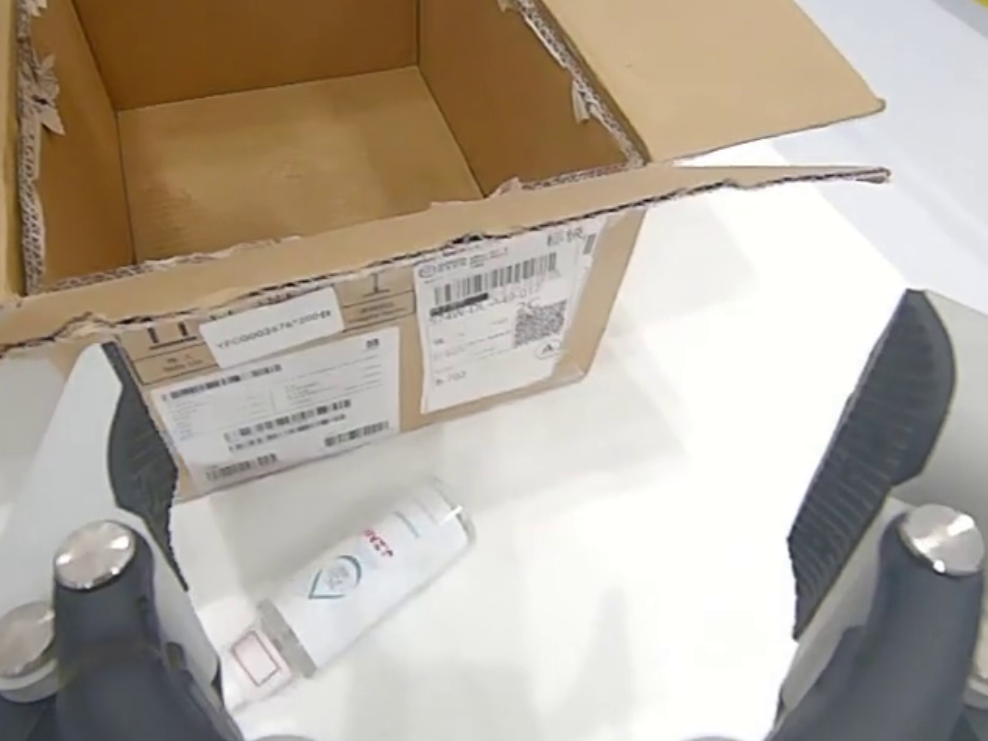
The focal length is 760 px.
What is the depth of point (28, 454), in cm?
36.0
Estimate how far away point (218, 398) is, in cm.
30.2
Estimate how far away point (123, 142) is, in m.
0.48
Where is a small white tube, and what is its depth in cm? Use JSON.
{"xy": [359, 579], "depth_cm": 34.1}
